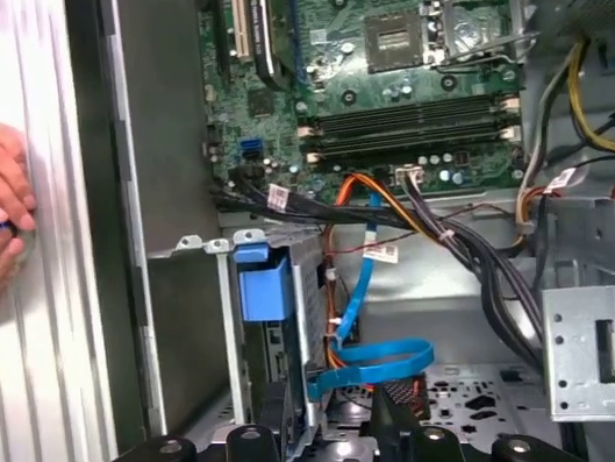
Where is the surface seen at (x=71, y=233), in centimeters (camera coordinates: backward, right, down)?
(-44.6, -23.0, 0.2)

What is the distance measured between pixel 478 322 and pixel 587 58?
0.699 ft

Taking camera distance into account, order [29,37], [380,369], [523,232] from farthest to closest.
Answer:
[29,37] > [523,232] > [380,369]

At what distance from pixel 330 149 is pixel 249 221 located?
9.5 centimetres

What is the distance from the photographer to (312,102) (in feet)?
1.209

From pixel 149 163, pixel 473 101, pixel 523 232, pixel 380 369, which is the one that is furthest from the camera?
pixel 473 101

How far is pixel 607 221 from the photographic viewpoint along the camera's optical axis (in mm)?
212

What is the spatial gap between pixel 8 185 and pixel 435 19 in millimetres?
406

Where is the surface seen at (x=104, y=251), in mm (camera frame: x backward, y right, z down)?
(-239, -106, 11)

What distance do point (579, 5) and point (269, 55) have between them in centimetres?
18.3

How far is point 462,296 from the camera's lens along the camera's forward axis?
371mm

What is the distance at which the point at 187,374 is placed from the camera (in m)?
0.313

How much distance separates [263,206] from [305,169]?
0.069m

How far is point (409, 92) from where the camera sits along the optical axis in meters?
0.348

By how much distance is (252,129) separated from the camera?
1.247ft

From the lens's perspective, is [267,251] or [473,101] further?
[473,101]

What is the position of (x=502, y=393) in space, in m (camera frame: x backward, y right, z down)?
(-0.336, 0.142, 0.119)

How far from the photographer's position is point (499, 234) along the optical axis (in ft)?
1.162

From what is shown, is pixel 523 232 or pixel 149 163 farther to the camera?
pixel 523 232

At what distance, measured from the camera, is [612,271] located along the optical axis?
210mm

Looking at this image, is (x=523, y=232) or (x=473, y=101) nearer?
(x=523, y=232)

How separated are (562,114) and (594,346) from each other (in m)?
0.201

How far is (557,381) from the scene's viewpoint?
8.16 inches
